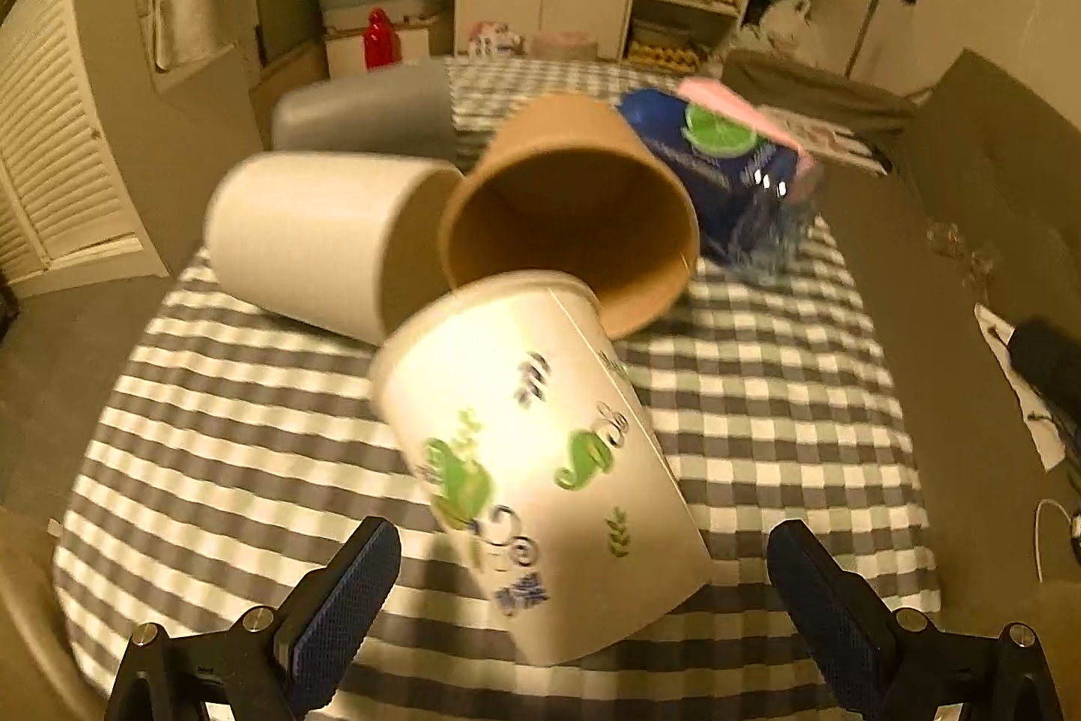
1. If both were the same real size, which would look smaller in the photo: the brown paper cup @ column 568, row 192 or the white cup @ column 509, row 405?
The brown paper cup.
2. If you pan a magnifier downward starting at the photo's top edge, which of the red bottle @ column 380, row 43 or the white cup @ column 509, row 405 does it pass over first?
The red bottle.
3. After rotating this photo by 360 degrees, is the red bottle @ column 380, row 43 to the right or left of the brown paper cup @ column 568, row 192?
Left.
4. If the arm must stay on the far side of the brown paper cup @ column 568, row 192 from the red bottle @ column 380, row 43, which side of the brown paper cup @ column 568, row 192 should it be on, left or right?
Right.
